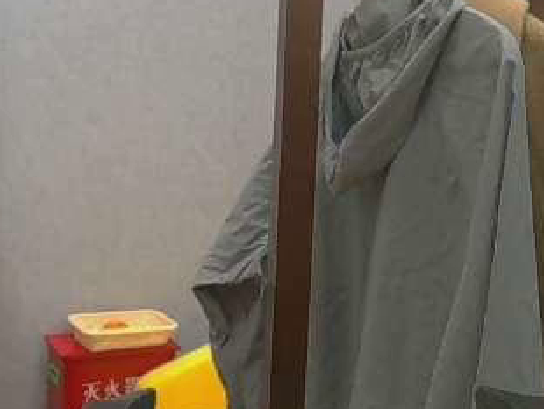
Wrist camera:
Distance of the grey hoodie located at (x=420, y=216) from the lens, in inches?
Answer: The grey hoodie located at (x=420, y=216) sits about 23.6in away.
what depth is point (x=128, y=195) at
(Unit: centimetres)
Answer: The camera is 217.6cm from point (x=128, y=195).
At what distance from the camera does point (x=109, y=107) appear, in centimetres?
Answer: Maybe 212.6cm.
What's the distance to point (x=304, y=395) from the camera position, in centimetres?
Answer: I'd say 70.9cm.
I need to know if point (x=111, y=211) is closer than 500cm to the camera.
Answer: yes
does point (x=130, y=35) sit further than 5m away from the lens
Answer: no
